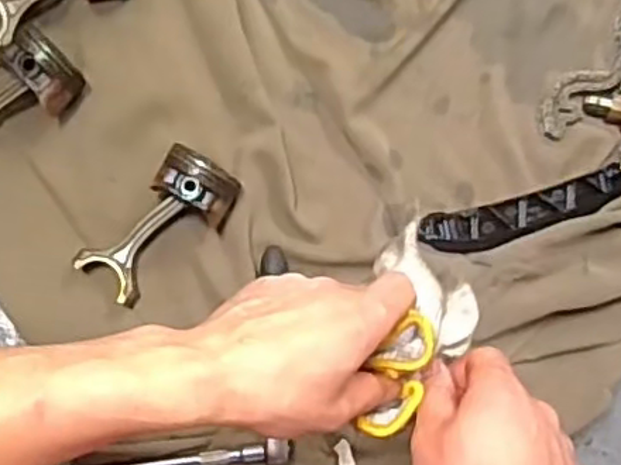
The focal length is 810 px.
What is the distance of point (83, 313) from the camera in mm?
692

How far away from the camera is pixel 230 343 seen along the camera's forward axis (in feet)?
1.29

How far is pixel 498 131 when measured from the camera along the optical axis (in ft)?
2.56

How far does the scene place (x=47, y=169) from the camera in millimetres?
711

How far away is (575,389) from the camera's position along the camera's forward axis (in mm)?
725

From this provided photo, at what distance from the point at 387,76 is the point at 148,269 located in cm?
27.1

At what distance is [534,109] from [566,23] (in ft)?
0.29

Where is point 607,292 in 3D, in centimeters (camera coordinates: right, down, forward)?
(25.2, 5.6, 73.6)

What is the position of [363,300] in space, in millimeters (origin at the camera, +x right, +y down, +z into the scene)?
(26, 37, 430)

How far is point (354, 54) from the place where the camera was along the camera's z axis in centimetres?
76.8

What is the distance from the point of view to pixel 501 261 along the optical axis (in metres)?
0.74

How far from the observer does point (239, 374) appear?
38.5cm

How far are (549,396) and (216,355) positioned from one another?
43.2cm

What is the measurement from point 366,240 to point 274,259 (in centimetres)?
8.7

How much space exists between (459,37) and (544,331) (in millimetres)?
278

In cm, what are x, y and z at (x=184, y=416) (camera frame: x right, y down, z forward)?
(-6.0, 8.7, 37.0)

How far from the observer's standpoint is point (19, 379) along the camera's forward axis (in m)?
0.35
